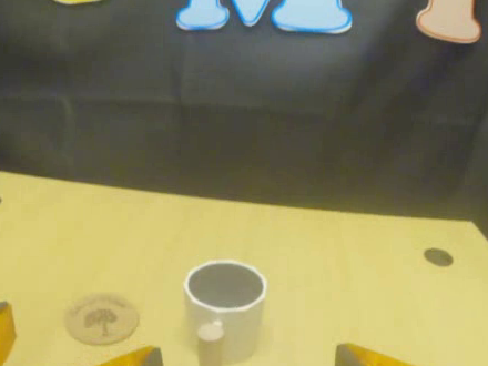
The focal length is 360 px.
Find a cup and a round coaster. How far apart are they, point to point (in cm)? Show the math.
Cup: pixel (224, 285), depth ≈ 34.6 cm
Round coaster: pixel (101, 318), depth ≈ 35.0 cm
Difference in the image plane ≈ 15.3 cm
Depth difference = 35.0 - 34.6 = 0.4 cm
Straight-line distance = √(difference in the image plane² + depth difference²) = √(15.3² + 0.4²) = 15.3 cm
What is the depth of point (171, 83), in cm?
69.2
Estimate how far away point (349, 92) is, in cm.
64.9
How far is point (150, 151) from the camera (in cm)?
75.5
